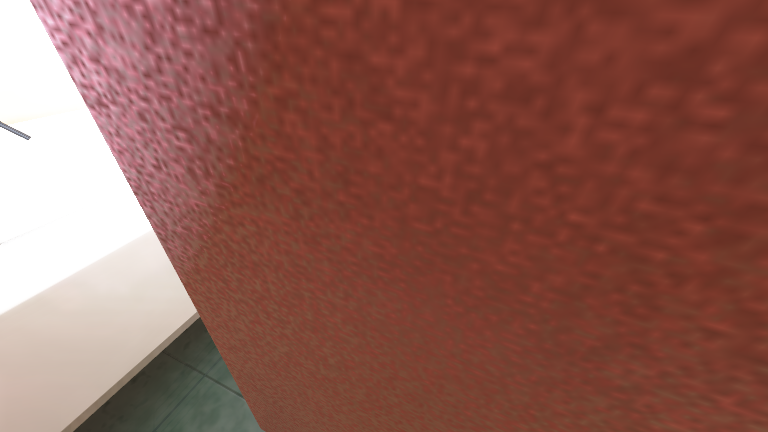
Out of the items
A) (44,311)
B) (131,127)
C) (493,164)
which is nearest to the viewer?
(493,164)

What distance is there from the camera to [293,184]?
0.186m

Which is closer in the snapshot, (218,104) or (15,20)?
(218,104)

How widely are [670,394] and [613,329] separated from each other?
0.053 metres

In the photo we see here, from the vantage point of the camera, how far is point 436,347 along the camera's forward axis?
21.9 cm

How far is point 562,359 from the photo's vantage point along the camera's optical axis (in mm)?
175

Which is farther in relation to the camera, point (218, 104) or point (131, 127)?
point (131, 127)

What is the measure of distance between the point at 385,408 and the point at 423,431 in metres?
0.045

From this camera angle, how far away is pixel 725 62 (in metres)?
0.086

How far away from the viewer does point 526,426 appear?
227 mm

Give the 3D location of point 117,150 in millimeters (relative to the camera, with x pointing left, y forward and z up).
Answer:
(229, 250, 56)

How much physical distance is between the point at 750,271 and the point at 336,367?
0.308 m

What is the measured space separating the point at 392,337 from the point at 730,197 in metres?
0.205

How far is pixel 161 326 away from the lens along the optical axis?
0.745 meters

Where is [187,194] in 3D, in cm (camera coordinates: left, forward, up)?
(16.4, 24.3, 1.8)

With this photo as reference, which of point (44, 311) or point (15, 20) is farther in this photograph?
point (15, 20)

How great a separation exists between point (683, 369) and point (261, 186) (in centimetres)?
25.9

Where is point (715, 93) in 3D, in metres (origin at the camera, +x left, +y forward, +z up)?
(-0.103, 0.090, 0.038)

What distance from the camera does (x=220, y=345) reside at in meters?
0.429

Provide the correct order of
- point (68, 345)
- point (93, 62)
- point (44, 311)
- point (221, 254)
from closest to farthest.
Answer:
point (93, 62), point (221, 254), point (44, 311), point (68, 345)

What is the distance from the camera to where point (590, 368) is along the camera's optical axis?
0.556ft

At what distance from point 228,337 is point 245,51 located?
378 millimetres

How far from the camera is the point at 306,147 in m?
0.166
